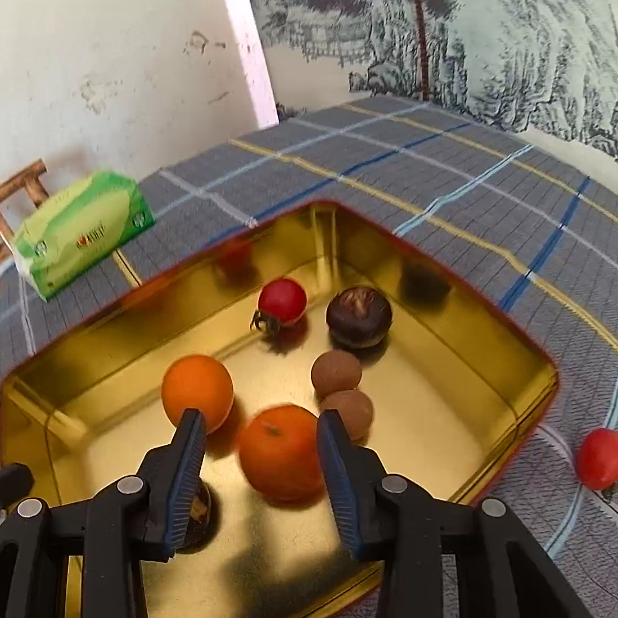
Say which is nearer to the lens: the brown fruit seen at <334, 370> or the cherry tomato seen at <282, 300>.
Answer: brown fruit
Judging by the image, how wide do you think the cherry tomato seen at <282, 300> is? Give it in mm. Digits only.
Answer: 26
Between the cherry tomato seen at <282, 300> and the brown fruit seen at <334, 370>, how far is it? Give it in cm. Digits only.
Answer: 5.3
